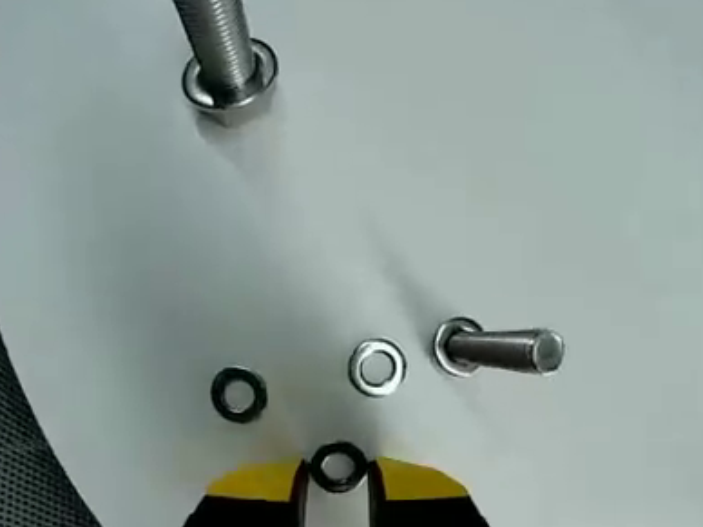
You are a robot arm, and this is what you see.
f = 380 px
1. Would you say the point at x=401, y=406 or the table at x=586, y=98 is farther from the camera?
The table at x=586, y=98 sits farther back.
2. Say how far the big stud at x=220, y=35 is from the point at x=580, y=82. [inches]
roughly 6.8 in
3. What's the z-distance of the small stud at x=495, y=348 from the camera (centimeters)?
Looks like 8.7 cm.
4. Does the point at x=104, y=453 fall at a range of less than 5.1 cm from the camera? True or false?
False
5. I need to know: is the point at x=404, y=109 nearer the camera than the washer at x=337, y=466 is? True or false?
False
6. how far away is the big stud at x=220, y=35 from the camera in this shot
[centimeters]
9.8 cm from the camera.
